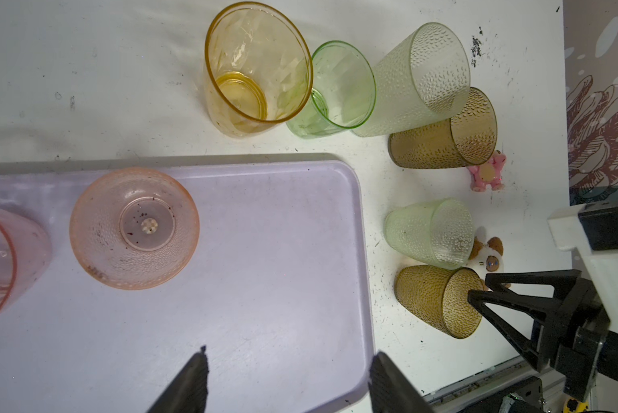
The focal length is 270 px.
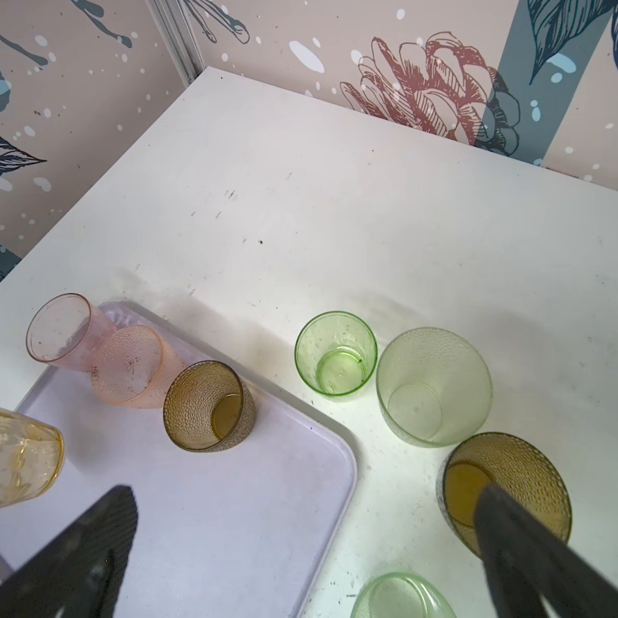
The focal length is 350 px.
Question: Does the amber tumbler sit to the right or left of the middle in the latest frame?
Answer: left

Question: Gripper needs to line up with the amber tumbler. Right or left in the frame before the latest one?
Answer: right

